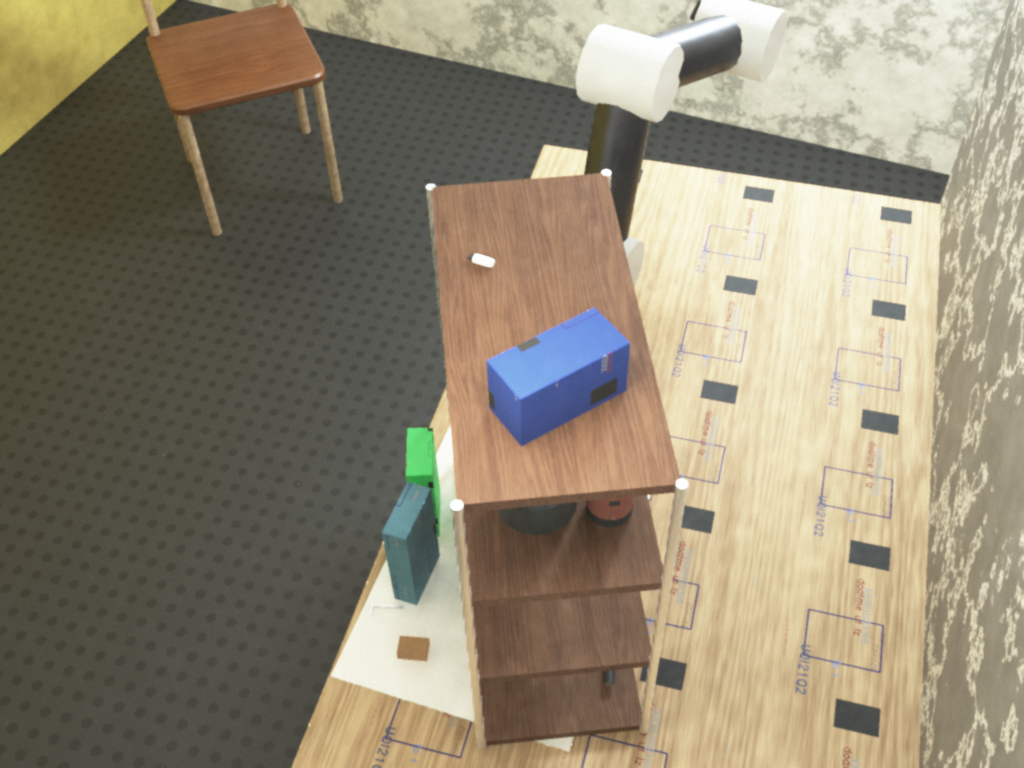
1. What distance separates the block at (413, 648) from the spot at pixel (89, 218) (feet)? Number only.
7.9
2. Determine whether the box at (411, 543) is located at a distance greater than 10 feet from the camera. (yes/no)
no
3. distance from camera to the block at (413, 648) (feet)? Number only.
5.1
